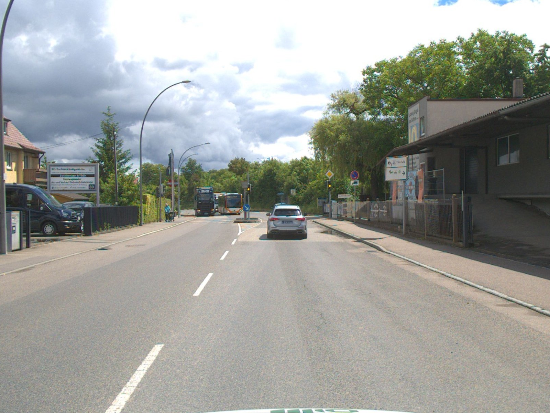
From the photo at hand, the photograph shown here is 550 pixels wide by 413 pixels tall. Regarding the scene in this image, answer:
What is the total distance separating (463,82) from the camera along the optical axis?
50.9m

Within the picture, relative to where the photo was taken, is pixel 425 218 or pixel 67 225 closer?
pixel 425 218

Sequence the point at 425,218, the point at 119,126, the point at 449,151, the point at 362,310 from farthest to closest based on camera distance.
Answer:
1. the point at 119,126
2. the point at 449,151
3. the point at 425,218
4. the point at 362,310

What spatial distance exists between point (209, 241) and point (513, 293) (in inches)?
618

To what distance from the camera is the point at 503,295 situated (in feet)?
31.3

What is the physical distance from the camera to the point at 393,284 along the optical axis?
11050 mm

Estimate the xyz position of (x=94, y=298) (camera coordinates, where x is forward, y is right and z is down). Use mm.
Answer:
(9417, -3039, 1474)

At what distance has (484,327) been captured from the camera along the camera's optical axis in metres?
7.19

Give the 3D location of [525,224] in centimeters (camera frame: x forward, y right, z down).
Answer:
(2098, 955, 64)

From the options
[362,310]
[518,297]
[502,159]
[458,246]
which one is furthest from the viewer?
[502,159]

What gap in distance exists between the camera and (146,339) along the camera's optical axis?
6.43 meters

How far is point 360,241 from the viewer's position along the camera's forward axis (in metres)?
23.4

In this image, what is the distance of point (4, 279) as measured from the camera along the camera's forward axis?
13098 millimetres

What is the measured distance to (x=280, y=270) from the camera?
44.2ft

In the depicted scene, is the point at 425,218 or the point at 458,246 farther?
the point at 425,218

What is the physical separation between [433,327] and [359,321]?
38.3 inches

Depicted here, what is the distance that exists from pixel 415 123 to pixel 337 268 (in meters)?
30.3

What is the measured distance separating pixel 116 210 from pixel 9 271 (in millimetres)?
18344

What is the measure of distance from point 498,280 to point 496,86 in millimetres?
35332

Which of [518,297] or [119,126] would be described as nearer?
[518,297]

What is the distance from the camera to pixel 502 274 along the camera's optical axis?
12.0m

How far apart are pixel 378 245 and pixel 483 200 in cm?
802

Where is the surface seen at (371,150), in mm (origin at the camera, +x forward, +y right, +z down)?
(53674, 9317, -5123)
